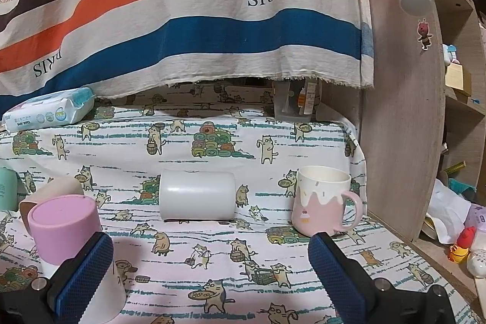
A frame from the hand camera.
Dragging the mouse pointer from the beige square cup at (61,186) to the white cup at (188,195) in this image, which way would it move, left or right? right
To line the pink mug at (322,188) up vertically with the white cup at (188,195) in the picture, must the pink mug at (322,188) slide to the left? yes
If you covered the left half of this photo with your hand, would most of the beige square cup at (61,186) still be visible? no
